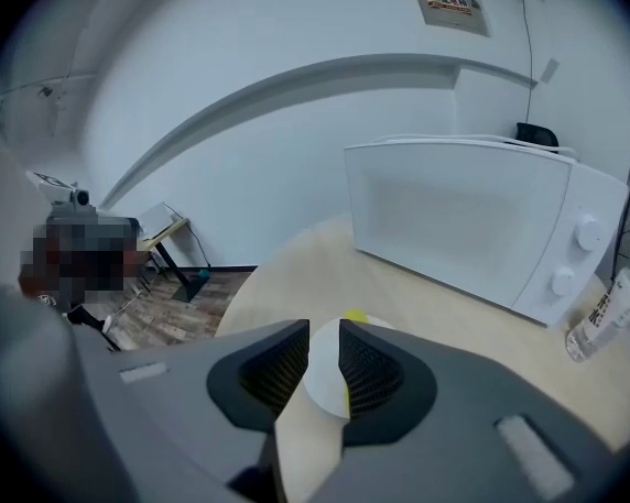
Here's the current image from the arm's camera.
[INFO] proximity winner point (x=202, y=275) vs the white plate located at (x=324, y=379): The white plate located at (x=324, y=379).
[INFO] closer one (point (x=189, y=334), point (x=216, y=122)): Point (x=216, y=122).
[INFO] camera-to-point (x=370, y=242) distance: 369 mm.
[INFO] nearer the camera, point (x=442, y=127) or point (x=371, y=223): Point (x=371, y=223).
